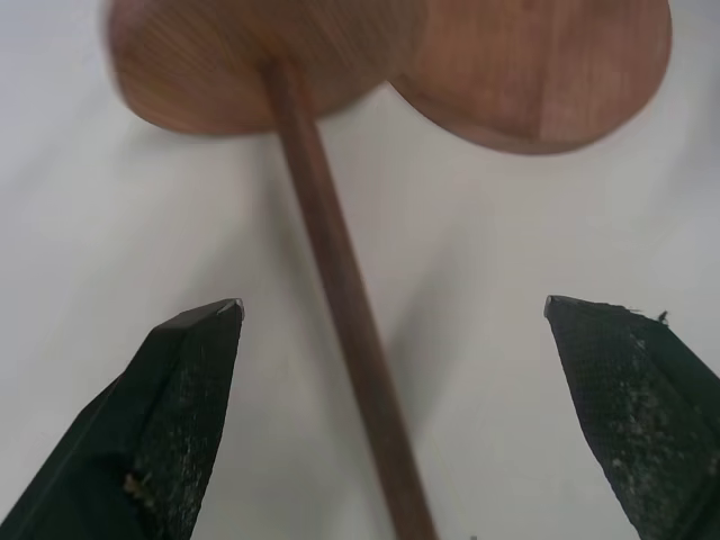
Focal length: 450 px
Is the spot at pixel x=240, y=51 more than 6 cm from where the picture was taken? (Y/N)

Y

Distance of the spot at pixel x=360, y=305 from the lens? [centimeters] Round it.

13 cm

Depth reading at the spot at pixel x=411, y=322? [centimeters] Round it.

17 cm

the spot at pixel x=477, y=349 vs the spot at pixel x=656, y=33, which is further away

The spot at pixel x=656, y=33

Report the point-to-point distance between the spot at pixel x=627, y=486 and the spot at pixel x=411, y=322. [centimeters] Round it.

10 cm

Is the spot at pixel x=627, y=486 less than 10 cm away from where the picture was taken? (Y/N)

Y

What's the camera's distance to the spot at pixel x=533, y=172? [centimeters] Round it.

19 cm

